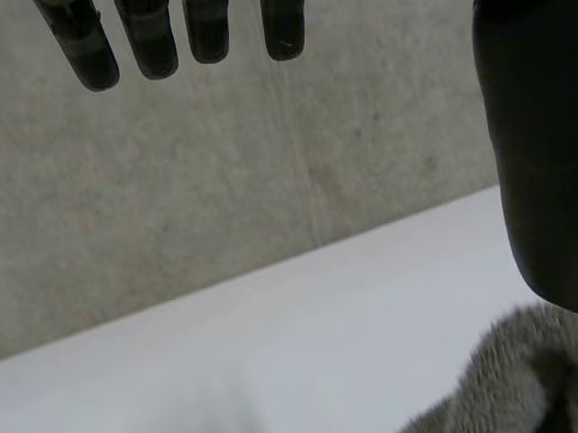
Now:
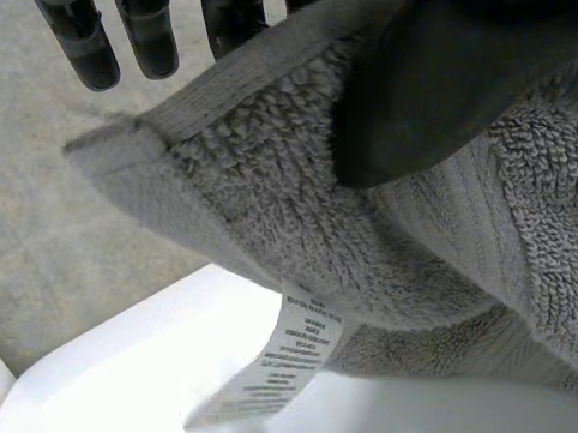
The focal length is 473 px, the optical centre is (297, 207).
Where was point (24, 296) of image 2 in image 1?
out of view
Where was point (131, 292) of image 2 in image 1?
[45, 331]
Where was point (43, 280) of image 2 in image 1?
out of view
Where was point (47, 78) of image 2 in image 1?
[1, 116]
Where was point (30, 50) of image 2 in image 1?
out of view
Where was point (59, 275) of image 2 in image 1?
out of view
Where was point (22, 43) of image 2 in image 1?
out of view
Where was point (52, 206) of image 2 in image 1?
out of view
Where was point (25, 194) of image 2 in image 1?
out of view
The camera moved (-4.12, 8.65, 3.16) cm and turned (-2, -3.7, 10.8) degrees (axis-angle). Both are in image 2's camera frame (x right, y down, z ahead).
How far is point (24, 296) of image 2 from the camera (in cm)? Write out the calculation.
Match in image 1: out of view, so can't triangulate
Depth ≈ 57.6 cm
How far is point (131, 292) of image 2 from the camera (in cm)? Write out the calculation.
Match in image 1: (45, 331)
Lens distortion: small
With the camera's turn undone = (45, 331) rotated by (2, 3.7, -10.8) degrees = (110, 351)
Disparity in y = 351 - 292 = 59 px
Pixels from centre = 351 - 207 = 144 px
Depth = (focal length · move down - pixels from centre · move ahead) / disparity = (473 · 8.65 - 144 · 3.16) / 59 = (4091.45 - 455.04) / 59 = 3636.41 / 59 = 61.6 cm
